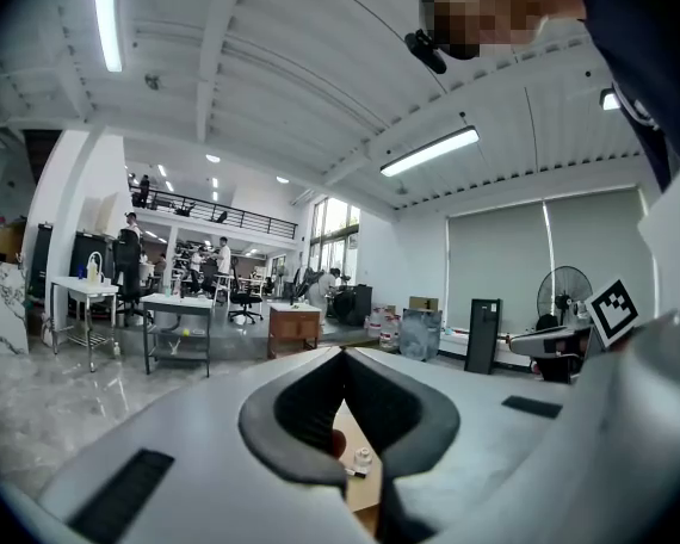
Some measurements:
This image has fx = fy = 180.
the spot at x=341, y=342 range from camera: 2.9m.
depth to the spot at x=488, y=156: 1.8m.
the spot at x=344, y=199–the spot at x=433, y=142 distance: 1.9m.
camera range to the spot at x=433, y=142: 1.5m.
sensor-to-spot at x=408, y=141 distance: 1.8m.
